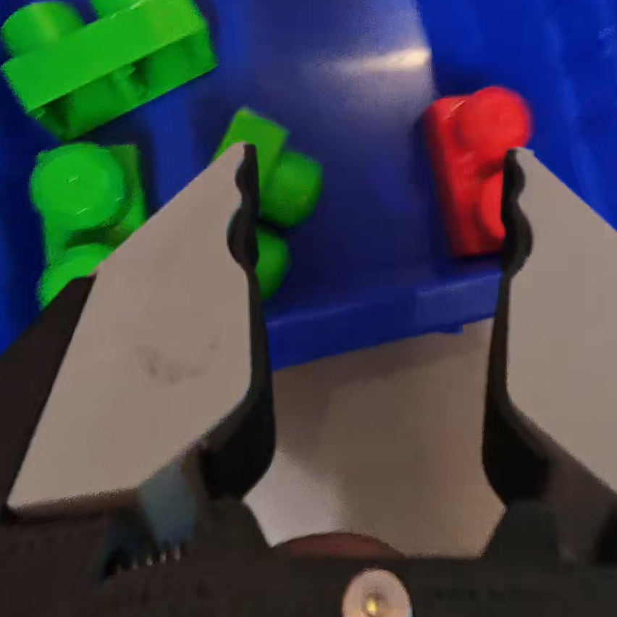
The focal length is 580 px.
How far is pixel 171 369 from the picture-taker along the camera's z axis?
0.268ft

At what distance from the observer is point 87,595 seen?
0.059 metres

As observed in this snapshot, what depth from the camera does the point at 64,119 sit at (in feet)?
0.697

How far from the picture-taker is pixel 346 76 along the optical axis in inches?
9.04

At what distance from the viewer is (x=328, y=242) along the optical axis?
234 mm

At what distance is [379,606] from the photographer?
58mm

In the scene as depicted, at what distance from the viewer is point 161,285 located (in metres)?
0.094
